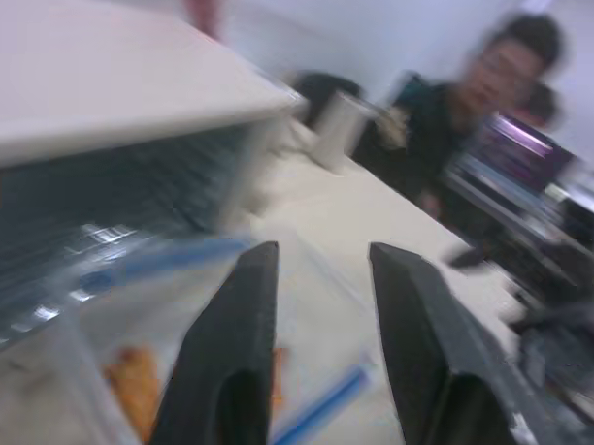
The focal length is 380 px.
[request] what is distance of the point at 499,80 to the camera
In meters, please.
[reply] Close to 1.001m.
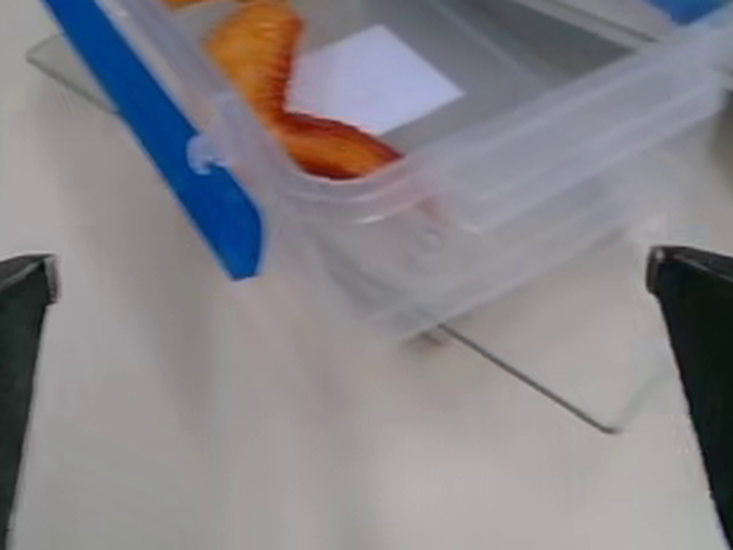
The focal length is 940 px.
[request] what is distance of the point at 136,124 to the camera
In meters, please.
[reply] Close to 0.255m.
